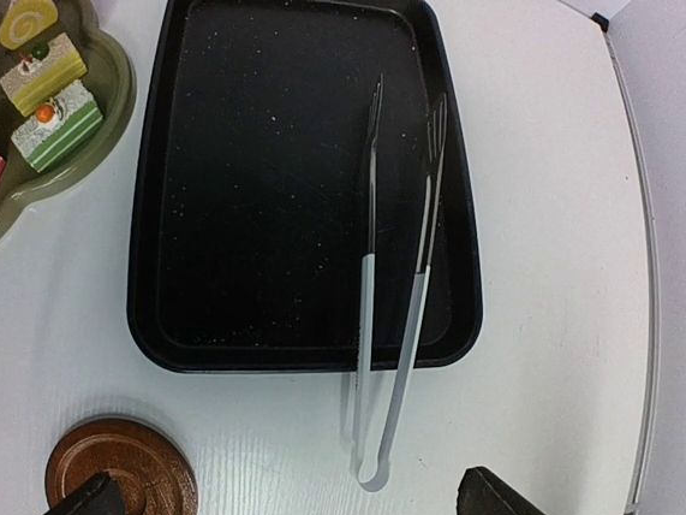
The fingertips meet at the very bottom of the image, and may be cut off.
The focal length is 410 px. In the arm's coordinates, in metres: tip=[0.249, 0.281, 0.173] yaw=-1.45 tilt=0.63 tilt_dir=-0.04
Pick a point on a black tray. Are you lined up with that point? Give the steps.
Black tray: at (244, 276)
Going straight down, the gripper lands at: (259, 410)
Error right in the picture ~ -0.010 m
Error up in the picture ~ 0.091 m
Picture right, in the arm's axes = (cos(yaw), sin(yaw)) = (cos(-1.45), sin(-1.45)) = (0.121, -0.993)
Picture up, in the arm's axes = (-sin(yaw), cos(yaw)) = (0.993, 0.121)
Move = error right * picture right + error up * picture up = -0.010 * (0.121, -0.993) + 0.091 * (0.993, 0.121) = (0.089, 0.021) m
New position = tip + move = (0.249, 0.281) + (0.089, 0.021) = (0.338, 0.302) m
Length of the move = sqrt(0.089**2 + 0.021**2) = 0.091 m
Lined up (within 0.02 m)? 0.091 >= 0.02, so no
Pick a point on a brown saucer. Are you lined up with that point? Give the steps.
Brown saucer: at (153, 474)
Going straight down, the gripper lands at: (259, 410)
Error right in the picture ~ -0.073 m
Error up in the picture ~ -0.044 m
Picture right, in the arm's axes = (cos(yaw), sin(yaw)) = (cos(-1.45), sin(-1.45)) = (0.121, -0.993)
Picture up, in the arm's axes = (-sin(yaw), cos(yaw)) = (0.993, 0.121)
Move = error right * picture right + error up * picture up = -0.073 * (0.121, -0.993) + (-0.044) * (0.993, 0.121) = (-0.053, 0.067) m
New position = tip + move = (0.249, 0.281) + (-0.053, 0.067) = (0.196, 0.348) m
Length of the move = sqrt((-0.053)**2 + 0.067**2) = 0.085 m
Lined up (within 0.02 m)? 0.085 >= 0.02, so no
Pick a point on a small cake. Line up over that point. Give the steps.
Small cake: at (54, 65)
Going straight down, the gripper lands at: (259, 410)
Error right in the picture ~ -0.162 m
Error up in the picture ~ 0.247 m
Picture right, in the arm's axes = (cos(yaw), sin(yaw)) = (cos(-1.45), sin(-1.45)) = (0.121, -0.993)
Picture up, in the arm's axes = (-sin(yaw), cos(yaw)) = (0.993, 0.121)
Move = error right * picture right + error up * picture up = -0.162 * (0.121, -0.993) + 0.247 * (0.993, 0.121) = (0.226, 0.191) m
New position = tip + move = (0.249, 0.281) + (0.226, 0.191) = (0.475, 0.472) m
Length of the move = sqrt(0.226**2 + 0.191**2) = 0.296 m
Already lined up (within 0.02 m)? 0.296 >= 0.02, so no
